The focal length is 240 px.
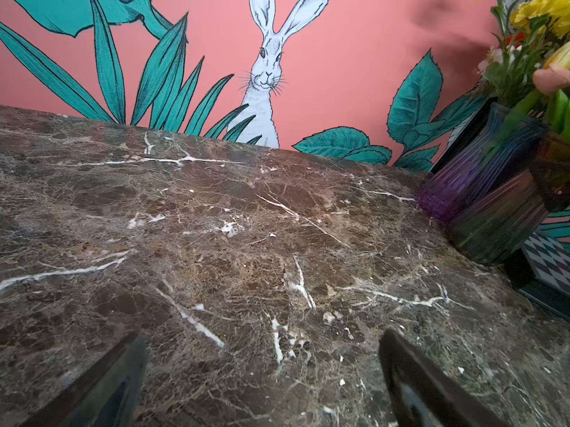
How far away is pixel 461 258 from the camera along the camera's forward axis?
0.489 meters

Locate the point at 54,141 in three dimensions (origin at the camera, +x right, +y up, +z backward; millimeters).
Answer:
(-335, 99, -313)

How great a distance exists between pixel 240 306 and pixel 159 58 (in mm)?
414

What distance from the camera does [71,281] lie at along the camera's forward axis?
20.1 cm

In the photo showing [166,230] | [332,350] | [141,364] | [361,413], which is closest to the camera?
[141,364]

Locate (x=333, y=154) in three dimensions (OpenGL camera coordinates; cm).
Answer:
(13.2, 15.5, -68.6)

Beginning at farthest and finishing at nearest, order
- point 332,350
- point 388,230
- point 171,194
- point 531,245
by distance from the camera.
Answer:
1. point 531,245
2. point 388,230
3. point 171,194
4. point 332,350

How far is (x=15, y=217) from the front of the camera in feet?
0.719

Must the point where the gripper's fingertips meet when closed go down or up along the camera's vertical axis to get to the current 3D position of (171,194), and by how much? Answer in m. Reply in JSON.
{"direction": "up", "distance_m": 0.073}

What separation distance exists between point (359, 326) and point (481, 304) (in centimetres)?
24.7

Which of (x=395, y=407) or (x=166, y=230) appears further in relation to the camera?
(x=166, y=230)

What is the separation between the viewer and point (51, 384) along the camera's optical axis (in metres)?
0.153

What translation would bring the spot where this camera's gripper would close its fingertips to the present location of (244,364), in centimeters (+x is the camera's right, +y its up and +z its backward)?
(-2.6, -7.7, -11.7)

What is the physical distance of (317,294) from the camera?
0.299 m

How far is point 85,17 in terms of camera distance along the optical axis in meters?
0.325

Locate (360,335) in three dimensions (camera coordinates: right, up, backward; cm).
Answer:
(8.2, -12.7, -28.1)

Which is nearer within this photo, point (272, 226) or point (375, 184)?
point (272, 226)

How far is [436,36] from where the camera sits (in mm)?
572

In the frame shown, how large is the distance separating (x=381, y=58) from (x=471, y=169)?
29.1 cm

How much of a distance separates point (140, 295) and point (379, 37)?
0.623 m

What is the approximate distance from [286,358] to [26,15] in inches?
21.53

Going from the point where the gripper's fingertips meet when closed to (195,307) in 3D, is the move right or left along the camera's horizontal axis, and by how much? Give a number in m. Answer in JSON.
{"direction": "left", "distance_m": 0.079}

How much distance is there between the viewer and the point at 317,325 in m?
0.268

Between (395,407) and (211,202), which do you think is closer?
(395,407)

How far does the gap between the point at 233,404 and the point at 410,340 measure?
21.8 centimetres

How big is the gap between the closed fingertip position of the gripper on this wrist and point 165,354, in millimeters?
146

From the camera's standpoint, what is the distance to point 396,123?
0.695m
